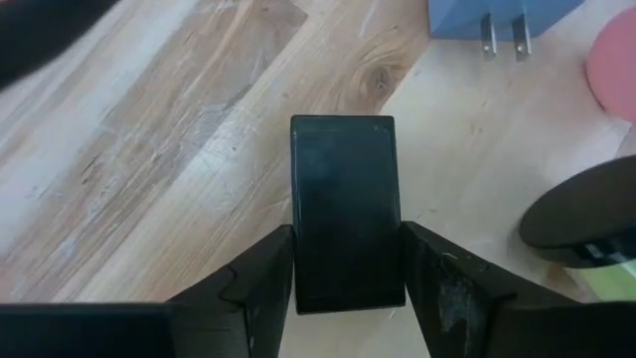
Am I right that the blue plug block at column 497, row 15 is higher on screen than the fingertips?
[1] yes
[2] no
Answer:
1
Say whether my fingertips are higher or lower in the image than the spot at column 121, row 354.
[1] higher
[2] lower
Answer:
1
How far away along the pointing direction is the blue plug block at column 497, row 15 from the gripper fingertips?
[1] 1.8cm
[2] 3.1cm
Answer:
2
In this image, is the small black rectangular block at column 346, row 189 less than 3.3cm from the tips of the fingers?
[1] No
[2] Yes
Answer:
2
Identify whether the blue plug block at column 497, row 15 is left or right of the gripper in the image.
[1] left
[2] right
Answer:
2
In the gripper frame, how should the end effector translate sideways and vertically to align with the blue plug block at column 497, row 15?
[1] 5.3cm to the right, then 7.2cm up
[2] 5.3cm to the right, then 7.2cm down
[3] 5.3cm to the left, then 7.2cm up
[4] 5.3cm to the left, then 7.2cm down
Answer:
1
